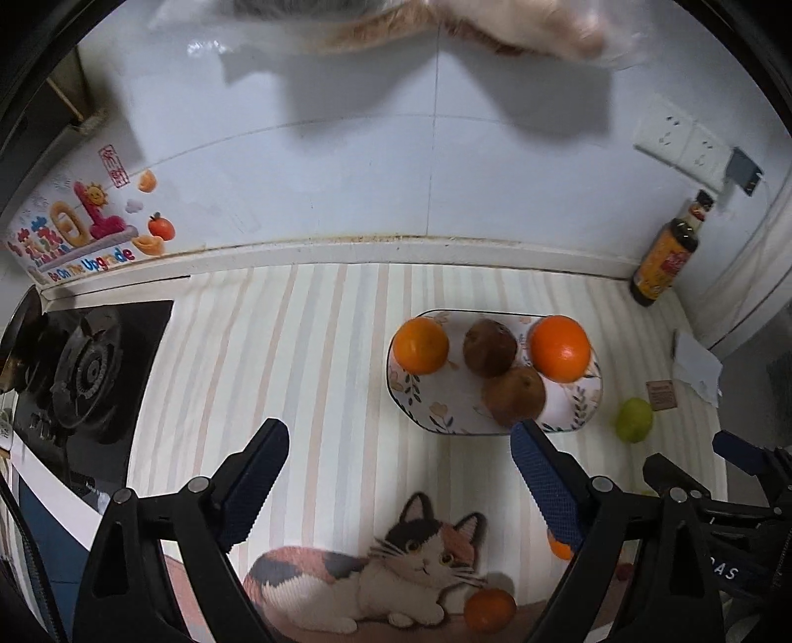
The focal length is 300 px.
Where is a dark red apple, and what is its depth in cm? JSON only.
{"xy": [489, 346], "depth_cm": 31.2}
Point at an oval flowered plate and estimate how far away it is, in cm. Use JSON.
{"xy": [426, 411], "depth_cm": 33.1}
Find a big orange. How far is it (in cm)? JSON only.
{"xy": [561, 348], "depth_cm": 30.3}
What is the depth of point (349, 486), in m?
0.301
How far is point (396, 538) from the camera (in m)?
0.271
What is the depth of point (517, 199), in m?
0.358
